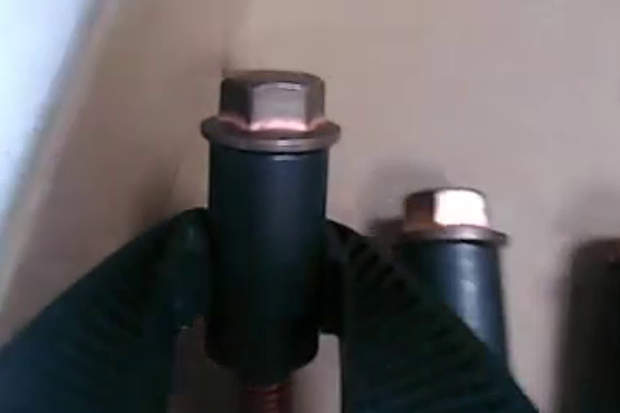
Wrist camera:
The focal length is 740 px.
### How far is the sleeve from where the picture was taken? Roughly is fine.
About 119 mm.

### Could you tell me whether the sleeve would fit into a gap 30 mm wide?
Yep.

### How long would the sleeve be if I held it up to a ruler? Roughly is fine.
About 51 mm.

